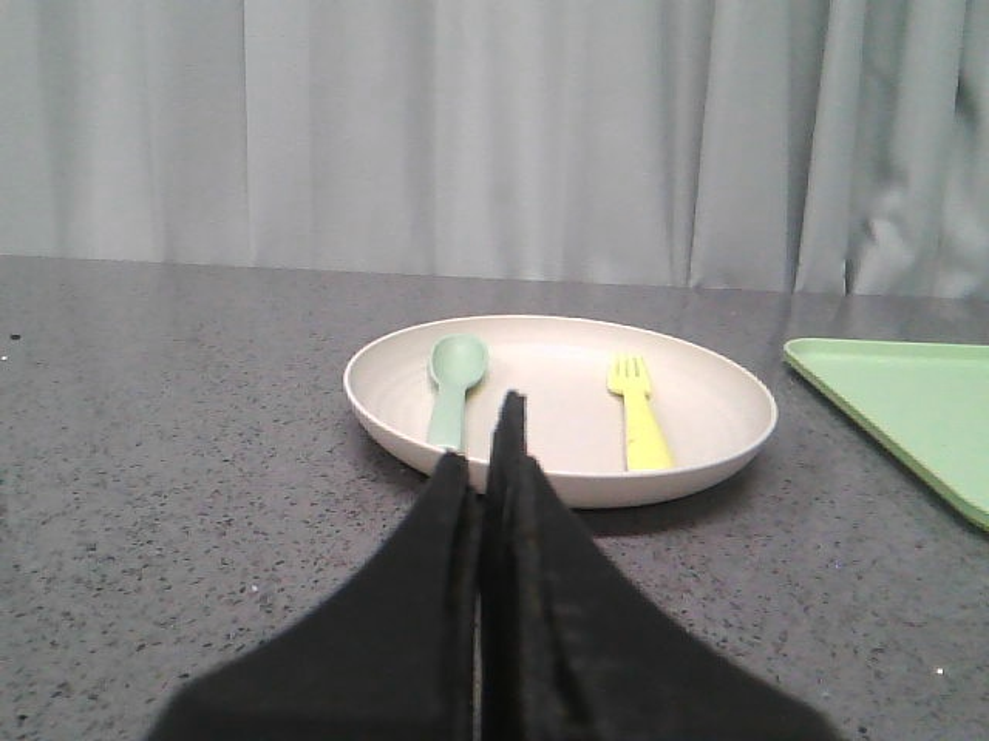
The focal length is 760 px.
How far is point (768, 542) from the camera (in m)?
0.316
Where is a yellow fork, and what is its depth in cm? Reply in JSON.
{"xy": [646, 451], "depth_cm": 36.2}
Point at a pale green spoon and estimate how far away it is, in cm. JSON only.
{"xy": [458, 362], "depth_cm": 45.7}
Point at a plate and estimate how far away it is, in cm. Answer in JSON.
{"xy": [716, 409], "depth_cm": 42.2}
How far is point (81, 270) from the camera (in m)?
0.706
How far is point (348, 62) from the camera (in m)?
0.694
